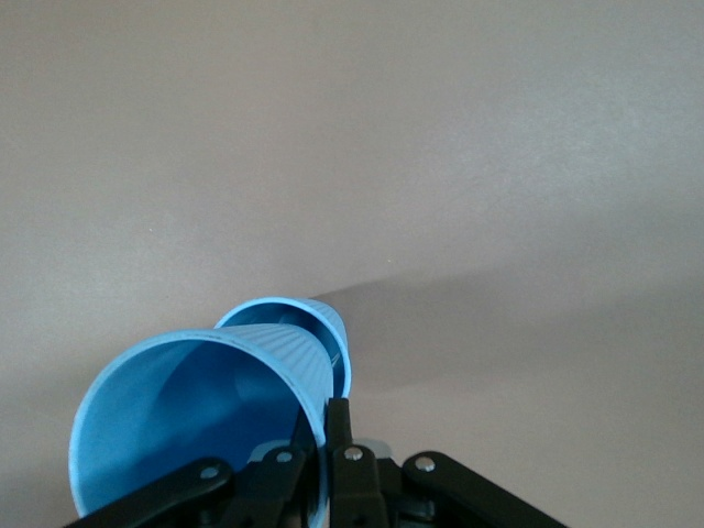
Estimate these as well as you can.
Q1. Give the 3D distance separating pixel 477,145 and pixel 642,464.
A1. Close to 26.8 centimetres.

Q2. Distance, pixel 559,485 to pixel 86,421?
A2. About 32.7 centimetres apart.

Q3. Point to the held cup, then give the depth in cm.
A3. 188,417, 18.6 centimetres

